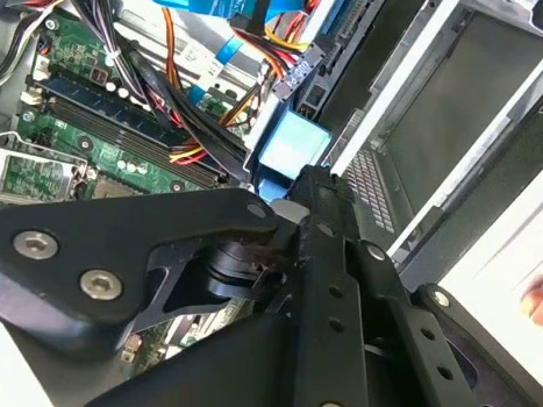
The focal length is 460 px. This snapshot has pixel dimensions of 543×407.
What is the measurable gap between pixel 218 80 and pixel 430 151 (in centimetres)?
15.9

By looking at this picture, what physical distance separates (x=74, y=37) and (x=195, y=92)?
0.104 metres

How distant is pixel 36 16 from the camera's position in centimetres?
30.4

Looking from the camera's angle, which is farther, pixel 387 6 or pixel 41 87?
pixel 41 87

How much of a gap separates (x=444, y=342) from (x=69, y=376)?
68 millimetres

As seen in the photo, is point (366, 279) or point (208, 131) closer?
point (366, 279)

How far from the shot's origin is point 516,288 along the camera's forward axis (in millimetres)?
419

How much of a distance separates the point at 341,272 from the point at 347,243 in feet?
0.098

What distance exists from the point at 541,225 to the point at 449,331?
1.109 feet

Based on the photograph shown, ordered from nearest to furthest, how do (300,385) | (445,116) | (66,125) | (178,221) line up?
(300,385), (178,221), (445,116), (66,125)

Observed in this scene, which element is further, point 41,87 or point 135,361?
point 135,361

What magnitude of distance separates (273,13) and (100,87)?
6.52 inches

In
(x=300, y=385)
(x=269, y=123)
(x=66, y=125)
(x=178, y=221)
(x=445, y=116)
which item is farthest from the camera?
(x=66, y=125)

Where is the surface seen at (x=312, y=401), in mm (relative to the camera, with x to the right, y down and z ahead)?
(6, 27, 62)

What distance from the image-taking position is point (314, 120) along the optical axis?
19.6 centimetres

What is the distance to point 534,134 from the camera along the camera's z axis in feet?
0.555

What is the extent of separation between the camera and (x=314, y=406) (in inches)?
2.44

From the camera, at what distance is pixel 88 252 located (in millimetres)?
75

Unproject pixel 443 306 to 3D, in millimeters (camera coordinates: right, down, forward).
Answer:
(42, 25, 111)

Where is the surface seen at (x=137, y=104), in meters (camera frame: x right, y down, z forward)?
(-0.093, -0.069, 0.328)

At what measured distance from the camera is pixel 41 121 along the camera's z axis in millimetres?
349

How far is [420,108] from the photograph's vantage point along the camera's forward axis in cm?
31.6

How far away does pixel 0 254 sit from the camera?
6.7 centimetres
